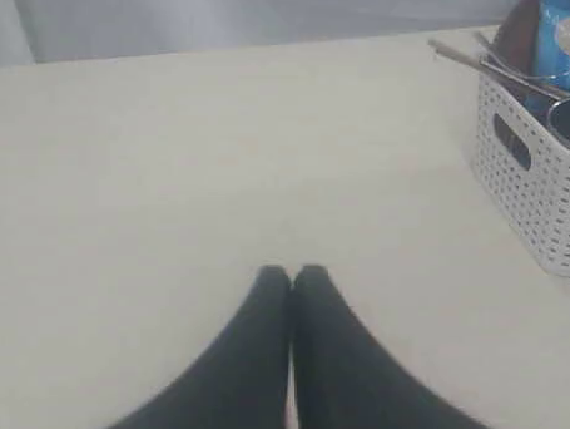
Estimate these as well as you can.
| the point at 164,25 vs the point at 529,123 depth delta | 31.5 cm. |
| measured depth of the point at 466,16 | 68.0 cm. |
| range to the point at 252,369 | 8.0 cm. |
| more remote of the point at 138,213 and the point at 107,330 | The point at 138,213. |
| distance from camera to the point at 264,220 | 43.2 cm. |
